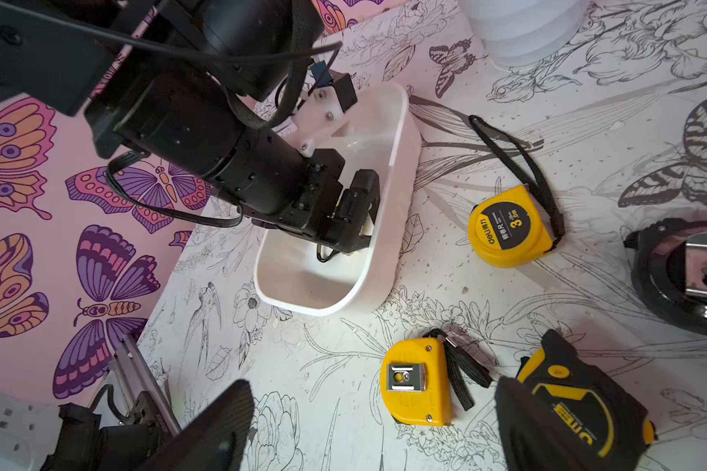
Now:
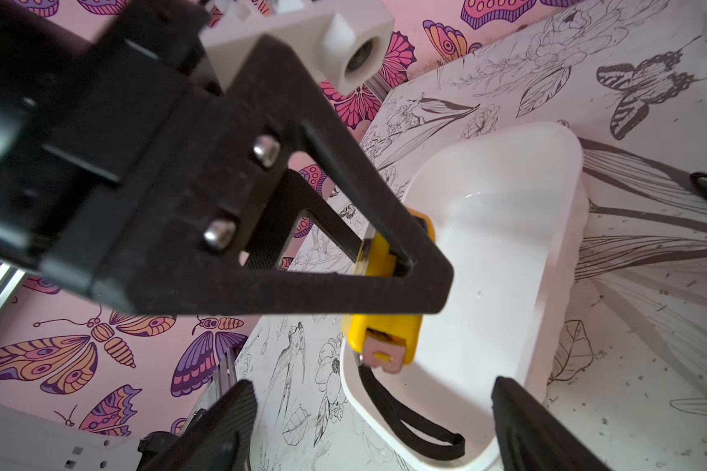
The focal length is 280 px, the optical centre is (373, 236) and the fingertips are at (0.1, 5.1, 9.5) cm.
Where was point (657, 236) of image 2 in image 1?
[454, 155]
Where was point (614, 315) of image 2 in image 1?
[433, 205]
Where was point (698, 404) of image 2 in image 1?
[466, 239]
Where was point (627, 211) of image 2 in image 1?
[441, 143]
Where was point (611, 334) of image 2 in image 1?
[432, 216]
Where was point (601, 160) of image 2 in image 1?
[430, 112]
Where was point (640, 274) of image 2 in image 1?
[446, 179]
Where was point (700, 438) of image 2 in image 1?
[466, 255]
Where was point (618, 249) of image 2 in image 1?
[436, 167]
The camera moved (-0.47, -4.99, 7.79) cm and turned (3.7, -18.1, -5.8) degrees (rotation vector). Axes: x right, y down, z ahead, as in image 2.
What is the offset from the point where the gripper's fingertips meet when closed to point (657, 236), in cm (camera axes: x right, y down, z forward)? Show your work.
In image 1: (454, 155)
Lens distortion: small
Without the rotation = (454, 155) rotated by (-3.7, 18.1, 5.8) degrees = (570, 177)
Disparity in x = 570 - 657 = -87 px
Pixels from centre = 570 - 373 = 197 px
Depth = (focal length × move right - pixels from centre × move ahead) / disparity = (280 × (-0.47) - 197 × 7.79) / (-87) = (-131.6 - 1534.63) / (-87) = -1666.23 / (-87) = 19.2 cm
Right of the camera = (x - centre x) × depth / focal length = (657 - 373) × 19.2 / 280 = 19.5 cm
Down from the camera = (y - centre y) × depth / focal length = (236 - 236) × 19.2 / 280 = 0.0 cm
Offset = (right, down, depth) - fingertips = (19.5, 0.0, 19.2) - (0.1, 5.1, 9.5) = (19.4, -5.1, 9.7) cm
Between the fingers? no
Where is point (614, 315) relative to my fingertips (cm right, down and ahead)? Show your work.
In image 1: (433, 205)
Lens distortion: small, but non-square pixels can throw off triangulation
Depth by eye ≈ 18.4 cm
Right of the camera ≈ 15.9 cm
Down from the camera ≈ 4.8 cm
Offset = (right, down, depth) - fingertips = (15.9, 4.8, 18.4) - (0.1, 5.1, 9.5) = (15.8, -0.3, 8.9) cm
Between the fingers? no
